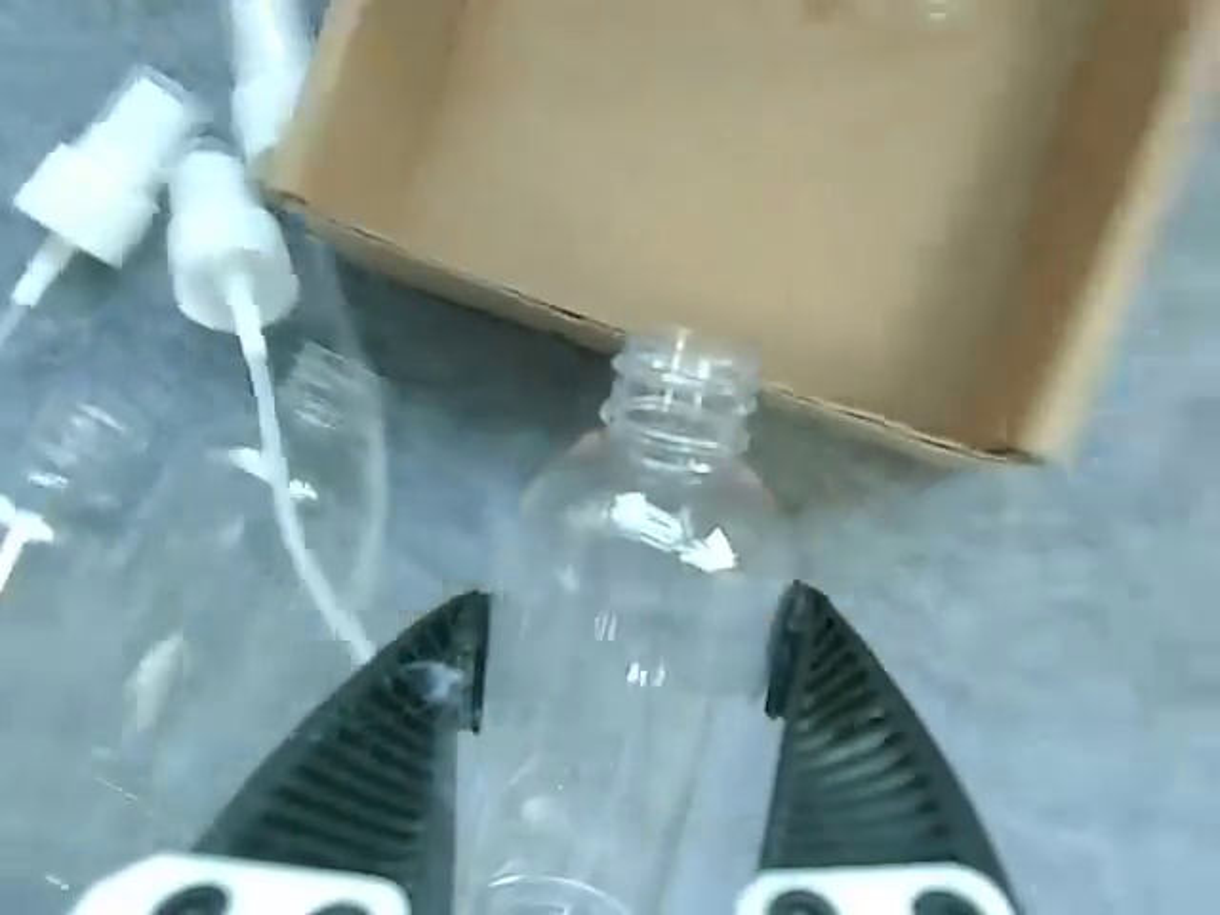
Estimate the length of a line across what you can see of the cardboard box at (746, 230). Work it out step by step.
Real span ~ 14.8 cm
Edge pixels: (325, 230), (1152, 230)
Apparent span = 1152 - 325 = 827 px
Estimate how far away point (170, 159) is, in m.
0.192
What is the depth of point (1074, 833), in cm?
18.9
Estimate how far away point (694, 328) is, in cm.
19.3
